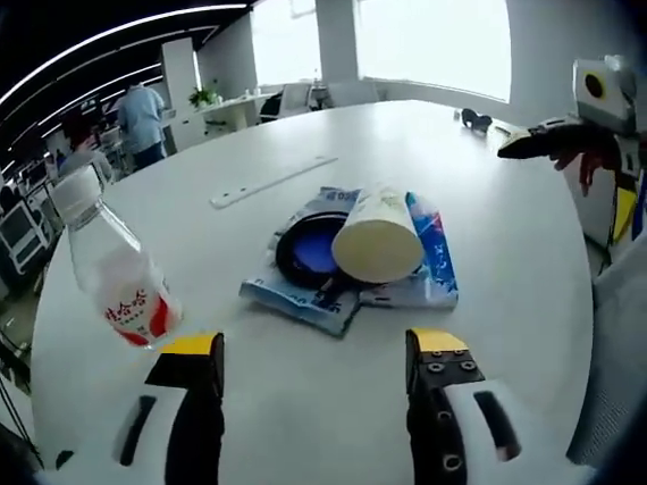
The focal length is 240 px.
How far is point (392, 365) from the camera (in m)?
0.163
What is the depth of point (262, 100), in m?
2.896
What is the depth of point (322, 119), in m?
0.903
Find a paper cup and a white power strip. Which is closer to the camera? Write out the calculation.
Paper cup: pixel (376, 248), depth ≈ 18.4 cm
White power strip: pixel (236, 194), depth ≈ 42.5 cm
Compare the depths: 18.4 < 42.5
Closer: paper cup
